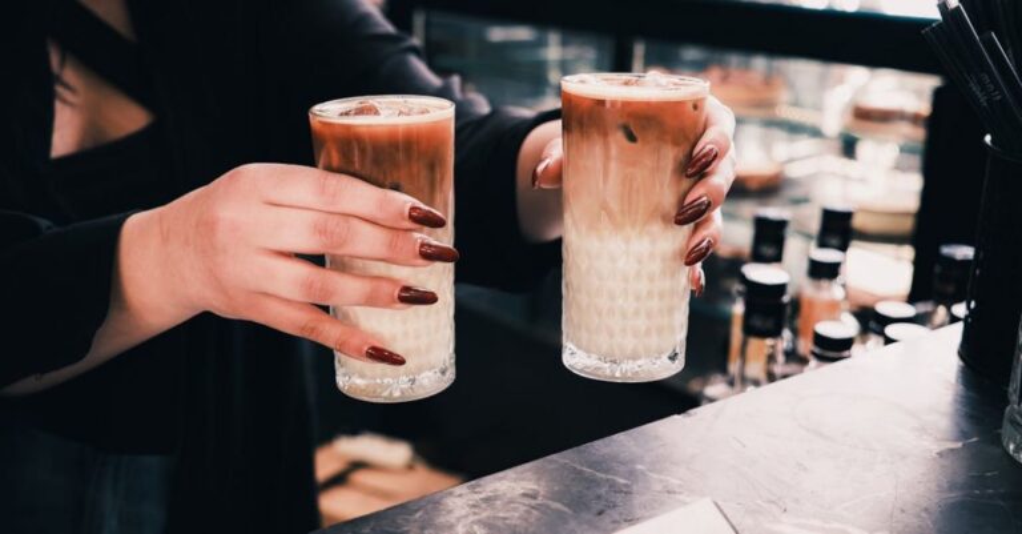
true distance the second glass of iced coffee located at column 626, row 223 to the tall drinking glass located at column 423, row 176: 102 millimeters.
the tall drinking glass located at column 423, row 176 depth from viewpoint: 668 millimeters.
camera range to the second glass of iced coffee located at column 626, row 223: 686 millimeters.
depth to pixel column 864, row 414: 709 millimeters.
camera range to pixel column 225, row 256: 654 millimeters.
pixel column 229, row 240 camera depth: 649 millimeters.
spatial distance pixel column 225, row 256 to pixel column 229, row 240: 9 millimeters.
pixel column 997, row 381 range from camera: 749 millimeters.
